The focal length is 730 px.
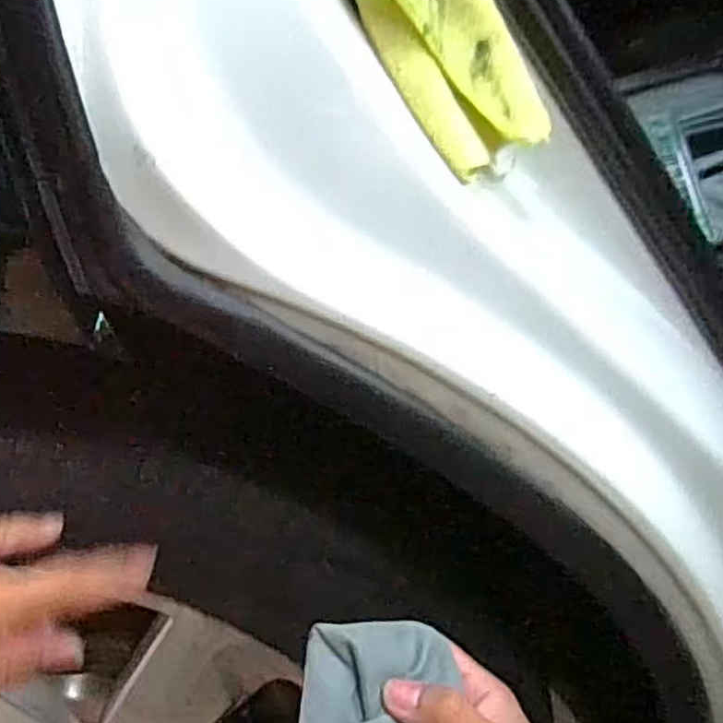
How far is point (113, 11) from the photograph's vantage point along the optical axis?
297mm

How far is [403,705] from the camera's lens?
31.3cm

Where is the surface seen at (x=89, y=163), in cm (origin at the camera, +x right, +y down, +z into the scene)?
(-11.1, -8.0, 29.4)

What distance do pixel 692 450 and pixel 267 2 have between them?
30.7 cm

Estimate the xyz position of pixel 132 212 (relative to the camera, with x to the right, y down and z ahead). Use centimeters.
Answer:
(-9.7, -6.2, 30.3)

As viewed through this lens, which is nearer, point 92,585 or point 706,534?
point 92,585

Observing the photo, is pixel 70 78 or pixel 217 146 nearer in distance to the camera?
pixel 70 78

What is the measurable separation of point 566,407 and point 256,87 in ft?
0.72

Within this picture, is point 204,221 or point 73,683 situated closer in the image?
point 204,221

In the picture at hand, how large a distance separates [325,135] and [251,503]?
0.775 ft

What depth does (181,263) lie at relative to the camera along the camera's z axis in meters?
0.31

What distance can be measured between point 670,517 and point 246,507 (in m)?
0.25

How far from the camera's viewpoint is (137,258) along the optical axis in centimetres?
30.8

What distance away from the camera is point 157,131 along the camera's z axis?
0.997ft

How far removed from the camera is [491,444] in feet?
1.14

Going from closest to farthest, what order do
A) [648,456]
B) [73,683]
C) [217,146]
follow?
[217,146], [648,456], [73,683]

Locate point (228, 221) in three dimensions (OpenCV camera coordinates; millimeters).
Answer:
(-59, -61, 320)

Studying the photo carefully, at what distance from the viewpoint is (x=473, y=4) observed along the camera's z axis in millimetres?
356

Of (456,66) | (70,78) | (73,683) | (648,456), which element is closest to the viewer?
(70,78)

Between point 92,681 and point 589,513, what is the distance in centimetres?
42.9

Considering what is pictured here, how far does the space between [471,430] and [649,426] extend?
0.346ft

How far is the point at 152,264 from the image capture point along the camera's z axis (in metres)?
0.31

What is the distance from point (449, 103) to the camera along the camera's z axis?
0.35m
